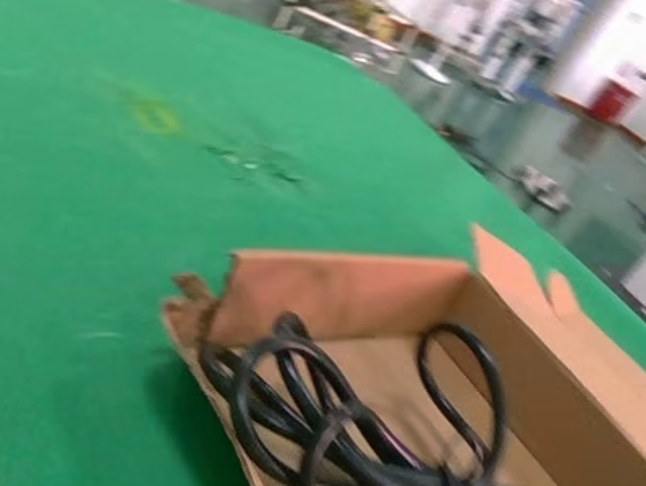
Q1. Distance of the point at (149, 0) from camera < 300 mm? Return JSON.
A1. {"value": false}

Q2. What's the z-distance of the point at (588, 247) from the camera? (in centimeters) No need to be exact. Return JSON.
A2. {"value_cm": 347}

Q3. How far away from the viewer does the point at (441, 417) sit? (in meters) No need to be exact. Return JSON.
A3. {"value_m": 0.34}

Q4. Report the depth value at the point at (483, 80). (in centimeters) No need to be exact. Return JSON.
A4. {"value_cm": 563}

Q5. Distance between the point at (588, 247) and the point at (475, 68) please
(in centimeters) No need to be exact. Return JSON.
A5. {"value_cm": 265}

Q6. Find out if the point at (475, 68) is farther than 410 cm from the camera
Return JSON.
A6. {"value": true}

